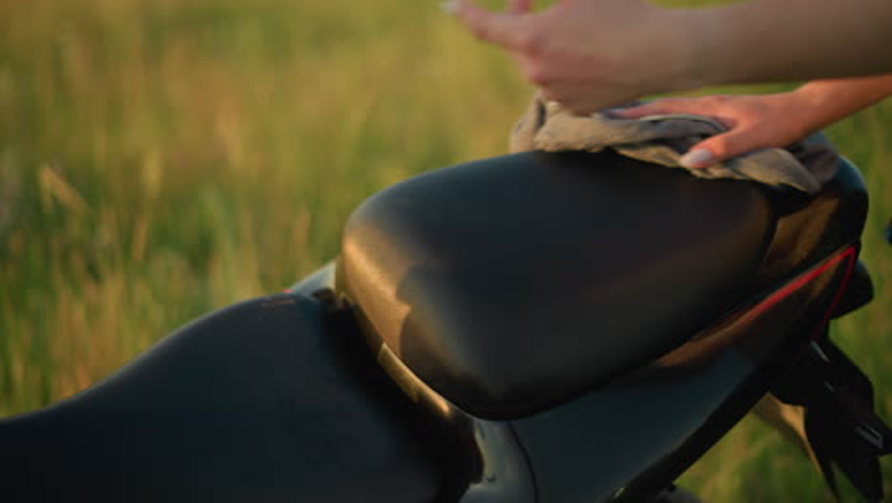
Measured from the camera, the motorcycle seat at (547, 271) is 0.62 m away.
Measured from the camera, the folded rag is 0.73 m away.
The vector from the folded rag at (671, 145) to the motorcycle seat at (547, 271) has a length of 0.19 m.
